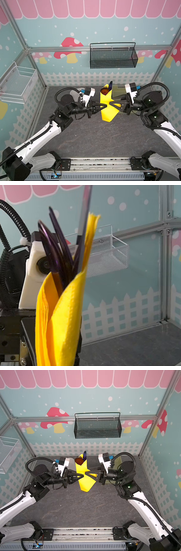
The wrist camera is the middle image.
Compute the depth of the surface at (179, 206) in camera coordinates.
78.6 cm
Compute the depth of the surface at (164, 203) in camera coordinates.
80.7 cm
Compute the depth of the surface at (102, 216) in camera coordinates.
75.7 cm
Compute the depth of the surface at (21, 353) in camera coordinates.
15.9 cm
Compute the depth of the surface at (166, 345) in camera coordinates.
73.8 cm
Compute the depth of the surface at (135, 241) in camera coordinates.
83.2 cm
